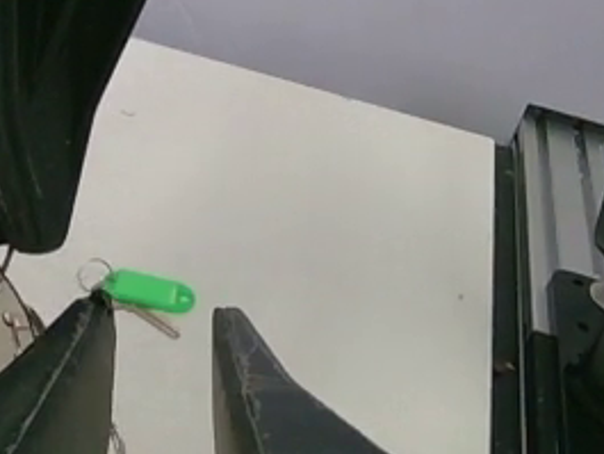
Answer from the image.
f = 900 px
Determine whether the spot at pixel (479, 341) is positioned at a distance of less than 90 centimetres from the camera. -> yes
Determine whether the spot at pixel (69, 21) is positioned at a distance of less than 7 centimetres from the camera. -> no
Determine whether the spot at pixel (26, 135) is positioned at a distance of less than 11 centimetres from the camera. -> no
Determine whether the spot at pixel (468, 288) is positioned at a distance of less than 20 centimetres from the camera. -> no
